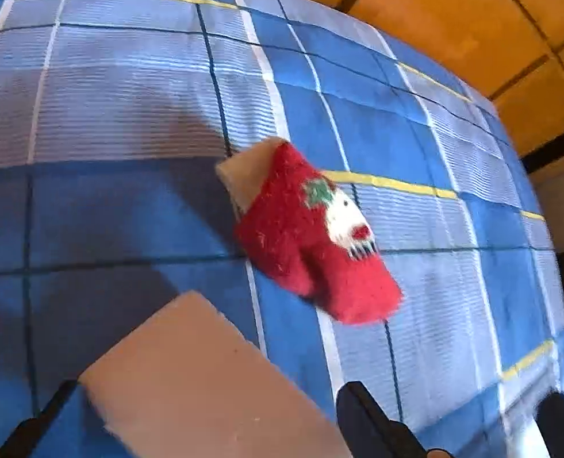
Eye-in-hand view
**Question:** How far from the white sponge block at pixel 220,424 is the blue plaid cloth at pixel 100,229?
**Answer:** 90 millimeters

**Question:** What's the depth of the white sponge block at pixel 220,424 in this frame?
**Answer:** 97 millimeters

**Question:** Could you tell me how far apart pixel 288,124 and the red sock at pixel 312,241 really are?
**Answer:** 94 millimeters

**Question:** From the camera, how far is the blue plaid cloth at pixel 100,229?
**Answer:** 131 millimeters

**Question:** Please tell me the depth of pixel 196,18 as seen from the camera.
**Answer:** 214 millimeters

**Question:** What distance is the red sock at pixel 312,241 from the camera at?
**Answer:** 143 millimeters

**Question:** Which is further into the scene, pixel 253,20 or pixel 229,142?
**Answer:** pixel 253,20

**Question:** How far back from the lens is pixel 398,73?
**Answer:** 324 millimeters

